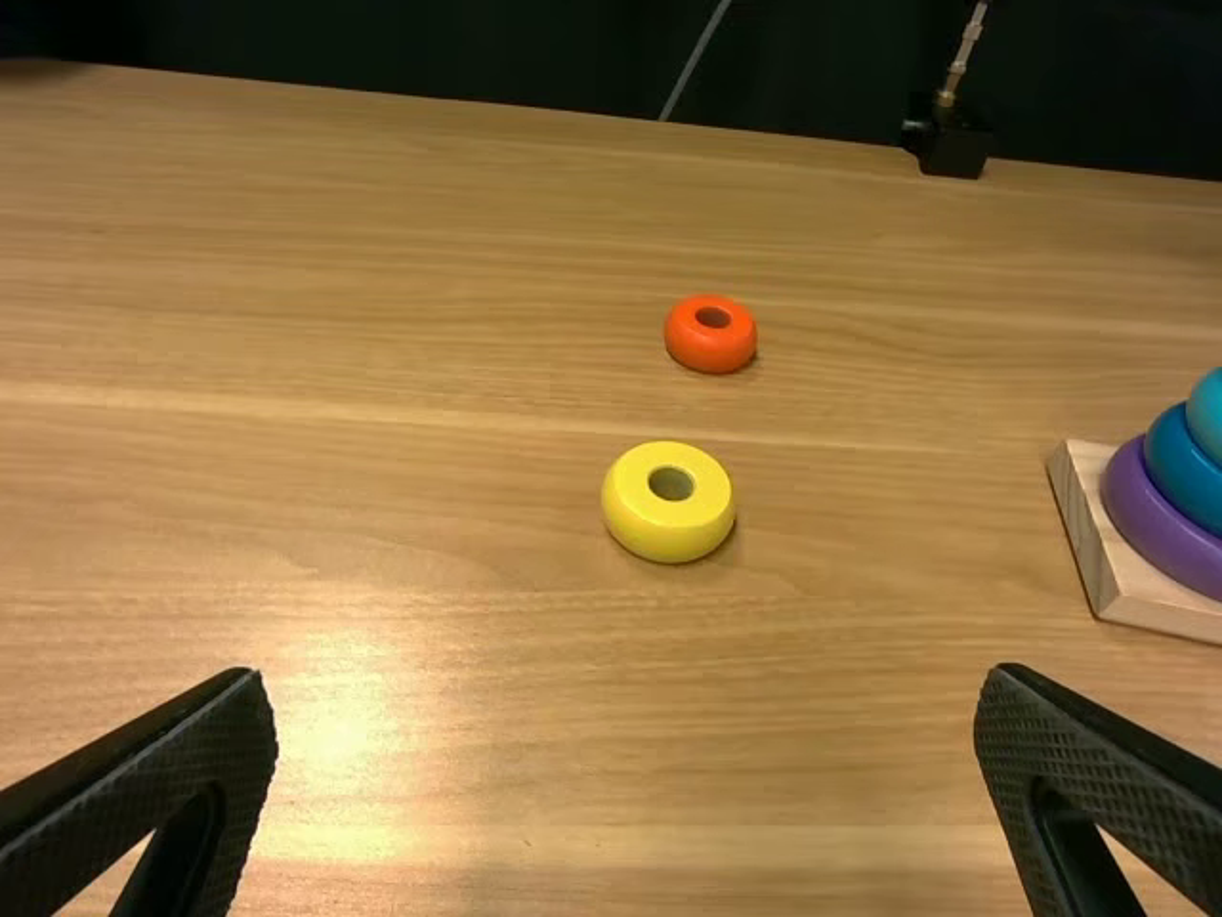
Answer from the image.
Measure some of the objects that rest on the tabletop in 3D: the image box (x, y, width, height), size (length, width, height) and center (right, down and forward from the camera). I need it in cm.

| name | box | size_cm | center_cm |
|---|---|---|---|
| yellow ring | [601, 441, 134, 123] | [4.5, 4.3, 2.0] | [1.9, 1.8, 26.9] |

